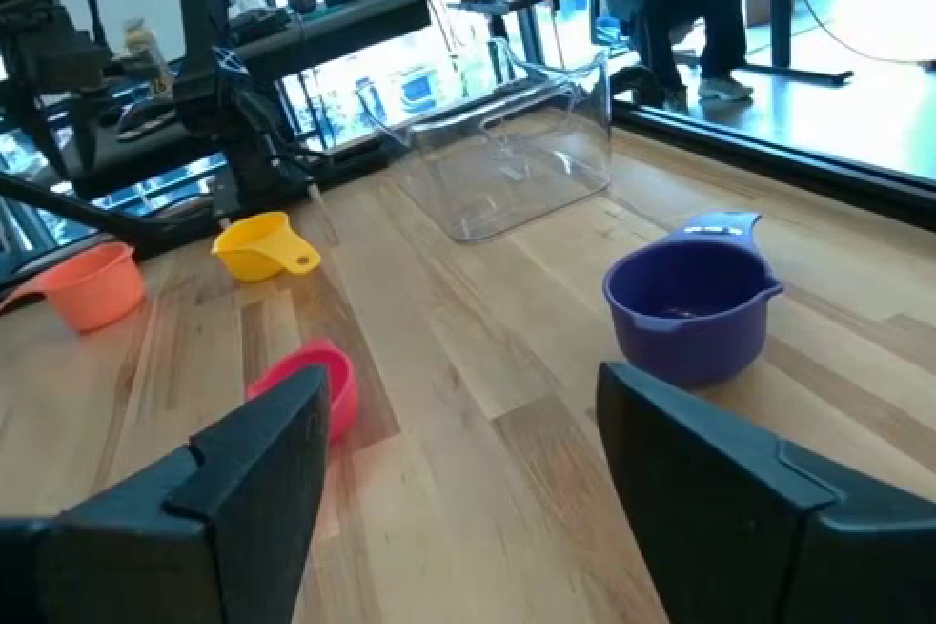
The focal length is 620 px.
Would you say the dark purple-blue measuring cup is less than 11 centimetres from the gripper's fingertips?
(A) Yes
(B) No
B
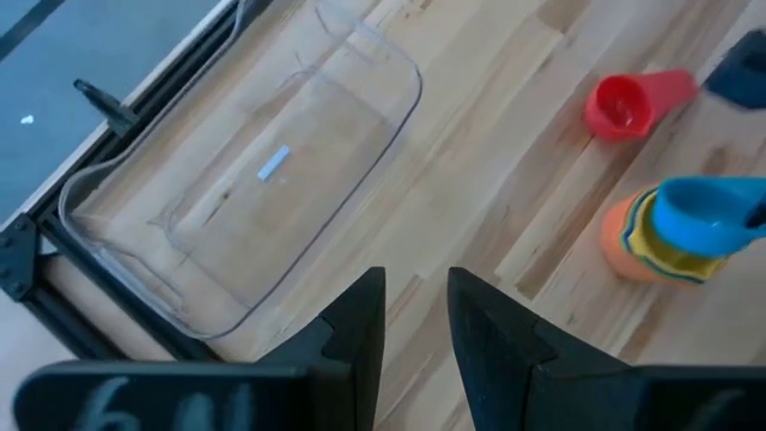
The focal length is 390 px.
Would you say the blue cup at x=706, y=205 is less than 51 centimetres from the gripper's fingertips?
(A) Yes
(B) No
A
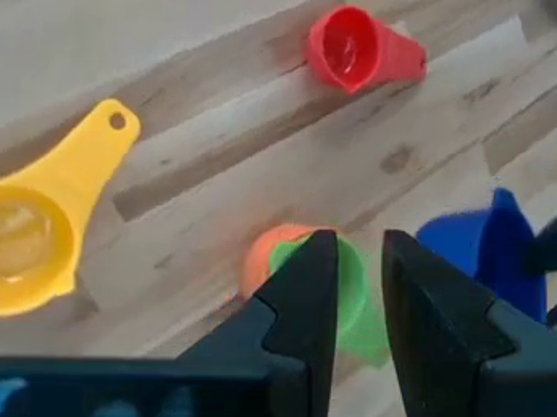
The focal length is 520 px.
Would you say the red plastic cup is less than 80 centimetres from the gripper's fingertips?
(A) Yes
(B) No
A
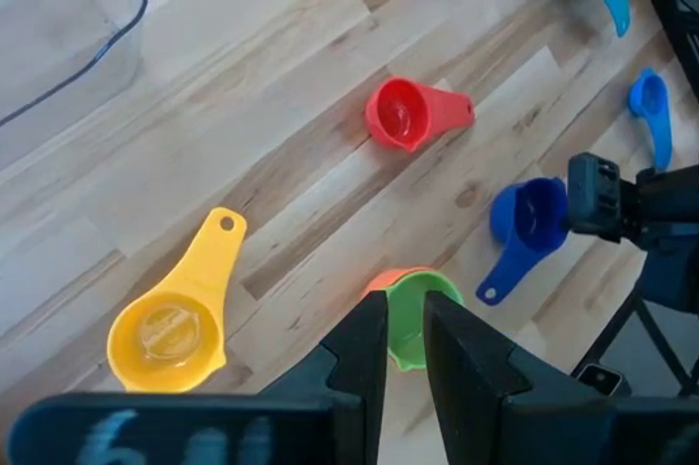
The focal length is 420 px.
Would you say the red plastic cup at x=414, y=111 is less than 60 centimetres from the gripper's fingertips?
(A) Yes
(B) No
A
